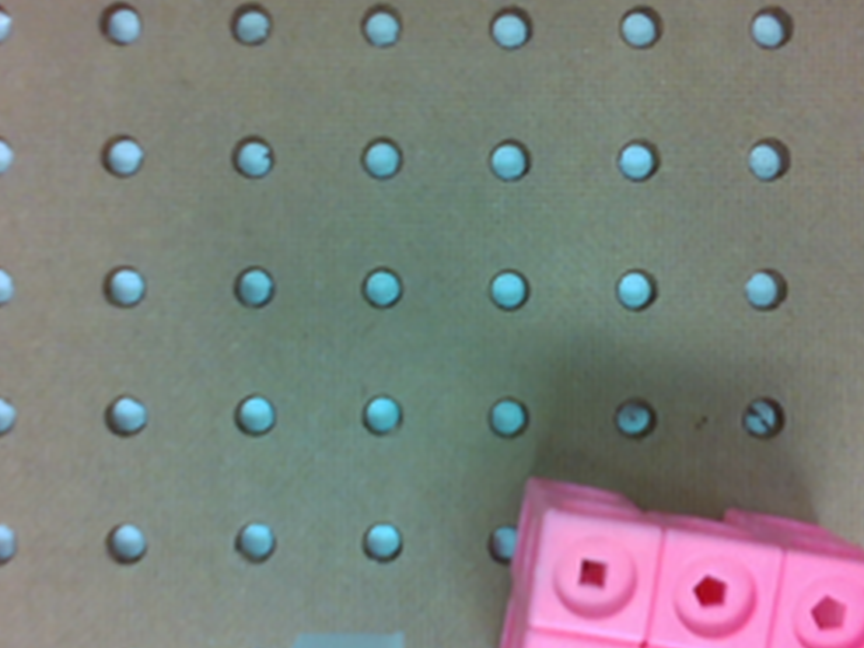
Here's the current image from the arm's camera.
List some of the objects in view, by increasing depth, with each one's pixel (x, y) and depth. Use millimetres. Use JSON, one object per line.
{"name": "pink plastic block", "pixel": [592, 576], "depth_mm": 181}
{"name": "pink plastic block", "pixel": [540, 495], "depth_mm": 192}

